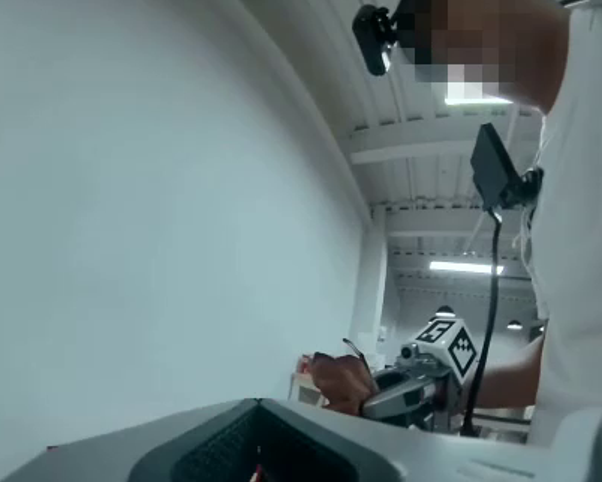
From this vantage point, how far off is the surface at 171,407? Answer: 55.3 centimetres.
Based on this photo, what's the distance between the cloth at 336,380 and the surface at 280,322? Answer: The distance is about 94.8 centimetres.
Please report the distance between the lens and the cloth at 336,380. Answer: The cloth at 336,380 sits about 24.5 centimetres away.
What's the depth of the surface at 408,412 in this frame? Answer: Maybe 23.9 centimetres.
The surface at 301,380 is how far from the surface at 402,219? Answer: Around 233.1 centimetres.
